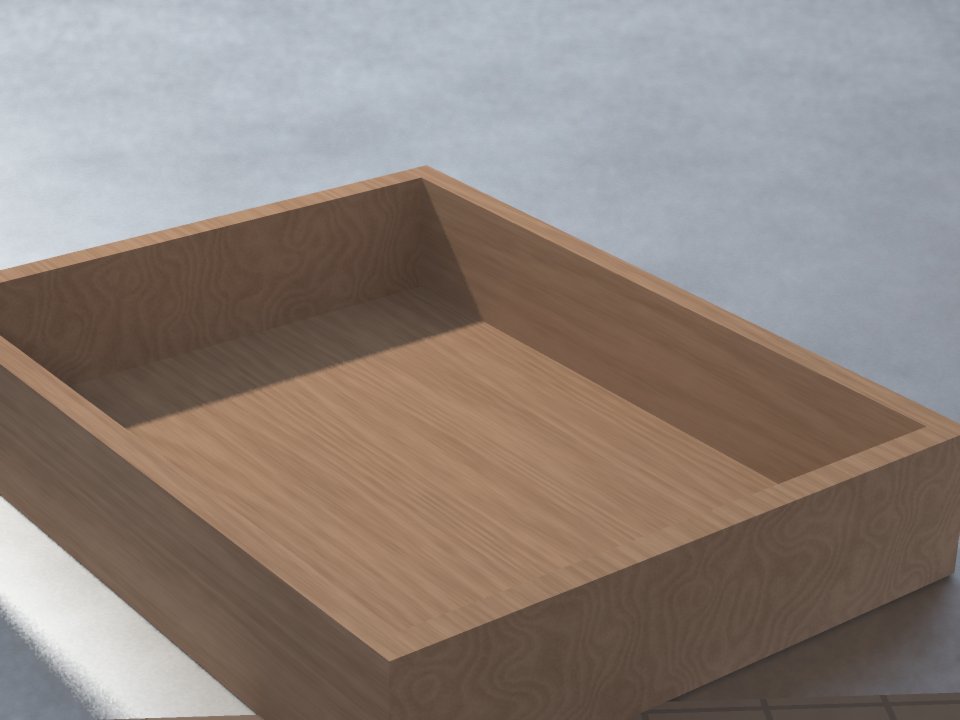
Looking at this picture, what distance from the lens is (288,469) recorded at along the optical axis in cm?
51.4

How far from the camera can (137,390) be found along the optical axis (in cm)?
55.0

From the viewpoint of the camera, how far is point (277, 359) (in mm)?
568

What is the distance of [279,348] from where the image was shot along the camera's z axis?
1.882 ft

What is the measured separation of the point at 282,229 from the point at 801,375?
149mm

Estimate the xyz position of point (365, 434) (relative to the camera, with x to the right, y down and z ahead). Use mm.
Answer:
(-27, 18, 531)

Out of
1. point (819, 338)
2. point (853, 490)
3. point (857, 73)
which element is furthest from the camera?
point (857, 73)

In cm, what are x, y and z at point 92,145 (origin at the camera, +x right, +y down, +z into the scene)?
(-12.4, -6.9, 71.7)

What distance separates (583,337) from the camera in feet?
1.831

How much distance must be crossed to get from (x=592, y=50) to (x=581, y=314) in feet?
0.926

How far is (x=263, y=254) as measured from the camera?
0.574 metres

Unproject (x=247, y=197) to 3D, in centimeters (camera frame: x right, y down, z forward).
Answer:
(-7.1, -4.9, 67.8)

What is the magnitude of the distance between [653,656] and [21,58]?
0.448 m

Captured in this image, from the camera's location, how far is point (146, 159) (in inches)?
27.81

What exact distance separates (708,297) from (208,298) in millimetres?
141

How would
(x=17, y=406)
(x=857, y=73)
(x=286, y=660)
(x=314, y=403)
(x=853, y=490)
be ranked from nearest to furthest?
(x=286, y=660) → (x=853, y=490) → (x=17, y=406) → (x=314, y=403) → (x=857, y=73)

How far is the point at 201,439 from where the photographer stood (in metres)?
0.527

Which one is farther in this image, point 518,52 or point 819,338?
point 518,52

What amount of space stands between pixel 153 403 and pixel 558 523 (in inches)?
4.39

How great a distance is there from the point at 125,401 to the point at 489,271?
103mm

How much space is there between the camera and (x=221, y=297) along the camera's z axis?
57.1 cm

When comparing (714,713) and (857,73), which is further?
(857,73)
